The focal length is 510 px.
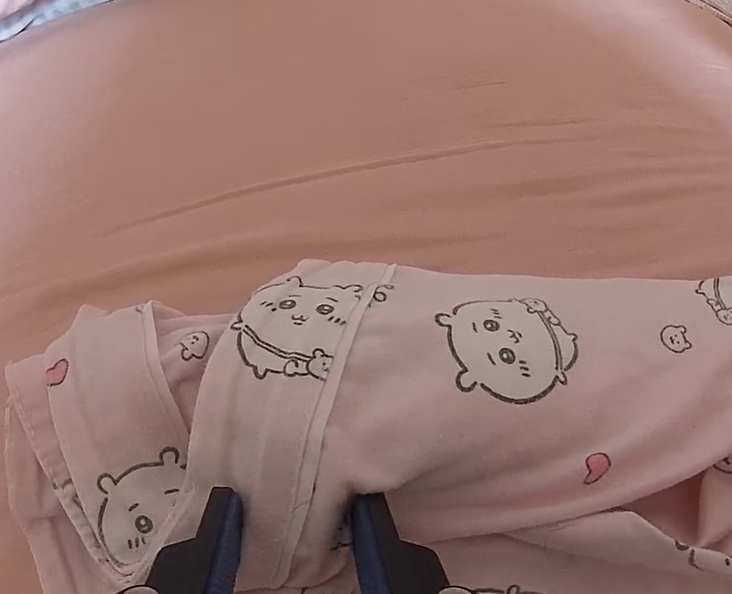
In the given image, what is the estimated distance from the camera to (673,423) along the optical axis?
114 mm

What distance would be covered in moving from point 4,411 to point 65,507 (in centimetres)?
8.5

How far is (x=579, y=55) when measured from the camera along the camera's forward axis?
0.327m

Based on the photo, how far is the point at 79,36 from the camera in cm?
49.0

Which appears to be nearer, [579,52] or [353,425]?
[353,425]

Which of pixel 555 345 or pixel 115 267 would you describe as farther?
pixel 115 267

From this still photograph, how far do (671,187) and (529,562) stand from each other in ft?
0.665

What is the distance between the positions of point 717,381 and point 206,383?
143 millimetres

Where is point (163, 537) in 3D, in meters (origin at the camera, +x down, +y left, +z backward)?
(0.056, 0.047, -0.104)

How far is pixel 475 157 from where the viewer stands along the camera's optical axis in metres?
0.242

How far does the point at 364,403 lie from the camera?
0.115 m

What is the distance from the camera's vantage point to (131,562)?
0.106 m

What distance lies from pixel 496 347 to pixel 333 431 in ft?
0.156

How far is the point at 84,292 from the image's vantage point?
0.665 feet

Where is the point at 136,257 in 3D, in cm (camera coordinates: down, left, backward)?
(-2.0, 10.2, -21.4)

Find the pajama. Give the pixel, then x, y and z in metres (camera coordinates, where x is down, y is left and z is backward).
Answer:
[467,416], at (0.027, -0.024, -0.113)

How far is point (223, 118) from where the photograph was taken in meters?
0.290
